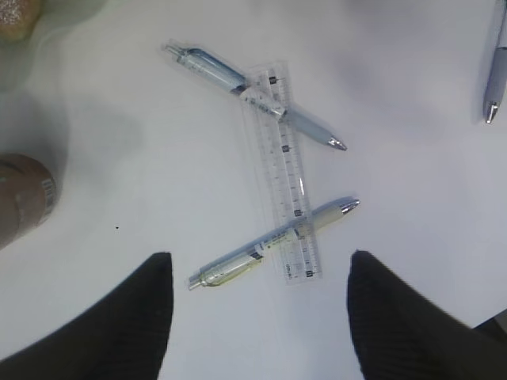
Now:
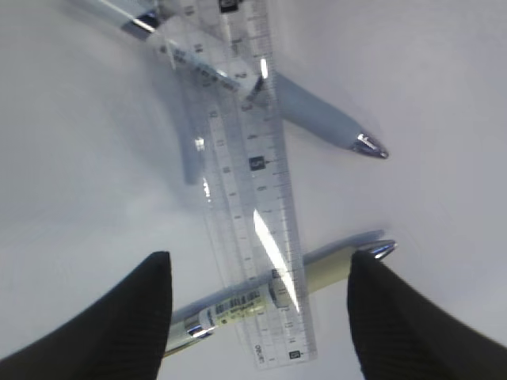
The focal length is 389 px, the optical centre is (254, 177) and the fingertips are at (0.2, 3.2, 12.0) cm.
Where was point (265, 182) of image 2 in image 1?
[289, 159]
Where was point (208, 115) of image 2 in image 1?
[263, 125]
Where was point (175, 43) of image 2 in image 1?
[251, 96]
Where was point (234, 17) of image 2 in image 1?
[274, 85]
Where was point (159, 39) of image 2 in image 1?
[245, 95]
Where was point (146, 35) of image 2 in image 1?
[240, 93]
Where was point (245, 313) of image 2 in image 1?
[281, 240]
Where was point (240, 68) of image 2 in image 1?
[277, 105]
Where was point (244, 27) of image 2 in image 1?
[278, 89]
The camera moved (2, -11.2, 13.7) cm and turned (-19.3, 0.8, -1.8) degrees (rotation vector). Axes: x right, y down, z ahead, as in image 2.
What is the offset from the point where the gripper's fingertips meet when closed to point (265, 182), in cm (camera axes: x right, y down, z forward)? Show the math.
Match in image 1: (289, 159)
Lens distortion: small
With the camera's turn undone = (289, 159) rotated by (19.3, -0.8, 1.8) degrees = (289, 22)
Disparity in y = 22 - 182 = -160 px
Pixels from centre = 22 - 177 = -155 px
Depth = (focal length * move down - pixels from centre * move ahead) / disparity = (389 * (-11.2) - (-155) * 13.7) / (-160) = (-4356.8 - (-2123.5)) / (-160) = -2233.3 / (-160) = 14.0 cm
Right of the camera = (x - centre x) * depth / focal length = (265 - 254) * 14.0 / 389 = 0.4 cm
Down from the camera = (y - centre y) * depth / focal length = (182 - 177) * 14.0 / 389 = 0.2 cm
From the fingertips = (right, down, depth) - fingertips = (0.4, 0.2, 14.0) - (0.2, 3.2, 12.0) = (0.2, -3.0, 2.0) cm
Would the fingertips close on that exact spot? no
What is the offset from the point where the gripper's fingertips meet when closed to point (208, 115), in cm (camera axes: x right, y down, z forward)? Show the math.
Match in image 1: (263, 125)
Lens distortion: small
With the camera's turn undone = (263, 125) rotated by (19.3, -0.8, 1.8) degrees = (262, -20)
Disparity in y = -20 - 115 = -135 px
Pixels from centre = -20 - 177 = -197 px
Depth = (focal length * move down - pixels from centre * move ahead) / disparity = (389 * (-11.2) - (-197) * 13.7) / (-135) = (-4356.8 - (-2698.9)) / (-135) = -1657.9 / (-135) = 12.3 cm
Right of the camera = (x - centre x) * depth / focal length = (208 - 254) * 12.3 / 389 = -1.5 cm
Down from the camera = (y - centre y) * depth / focal length = (115 - 177) * 12.3 / 389 = -2.0 cm
From the fingertips = (right, down, depth) - fingertips = (-1.5, -2.0, 12.3) - (0.2, 3.2, 12.0) = (-1.7, -5.2, 0.3) cm
Would the fingertips close on that exact spot? no
